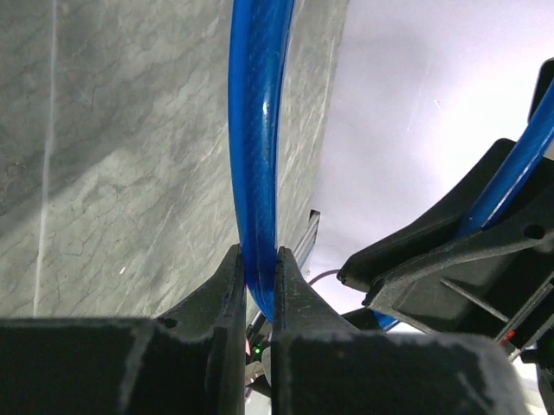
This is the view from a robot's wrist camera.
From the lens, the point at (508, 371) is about 3 cm away.
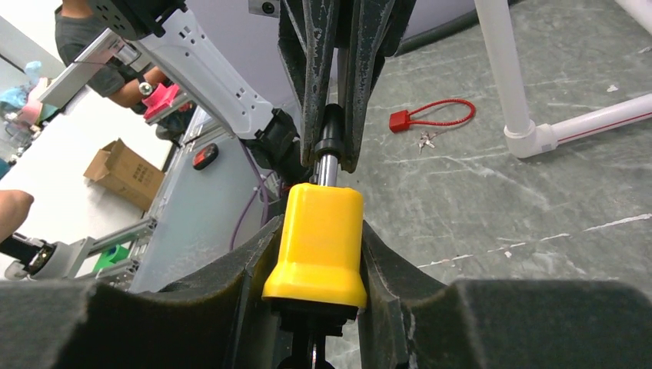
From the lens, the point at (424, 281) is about 8 cm away.
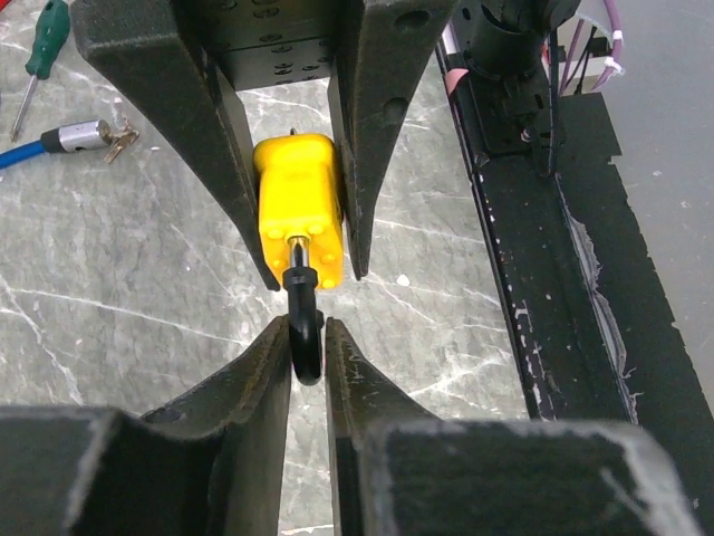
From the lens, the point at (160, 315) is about 39 cm away.
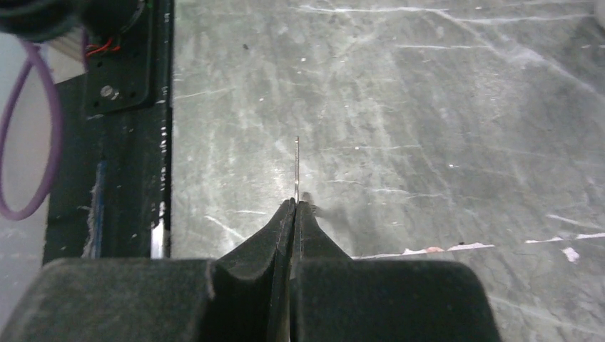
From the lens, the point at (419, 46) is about 22 cm away.
